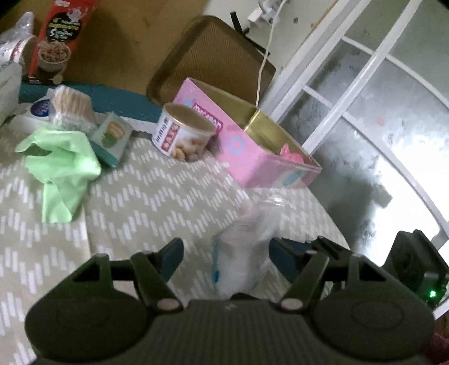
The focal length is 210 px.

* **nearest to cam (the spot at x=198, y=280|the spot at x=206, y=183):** spot at x=198, y=280
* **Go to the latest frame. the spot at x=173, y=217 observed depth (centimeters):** 20.3
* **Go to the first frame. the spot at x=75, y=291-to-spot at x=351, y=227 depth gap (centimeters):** 49.3
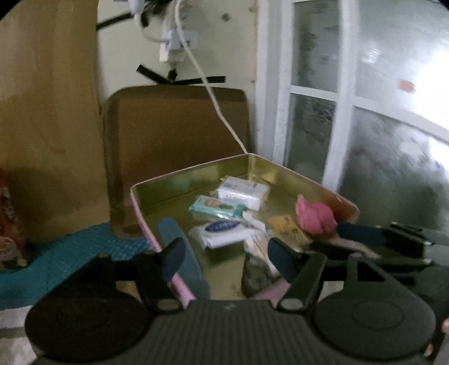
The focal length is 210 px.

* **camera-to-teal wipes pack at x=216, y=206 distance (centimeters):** 40.3
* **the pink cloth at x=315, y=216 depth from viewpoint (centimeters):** 33.3
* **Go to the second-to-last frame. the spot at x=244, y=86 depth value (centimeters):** 59.9
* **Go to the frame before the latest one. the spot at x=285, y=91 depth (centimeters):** 70.1
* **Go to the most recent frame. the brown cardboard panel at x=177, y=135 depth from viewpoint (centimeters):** 43.0
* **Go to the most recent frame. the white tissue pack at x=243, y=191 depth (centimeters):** 42.1
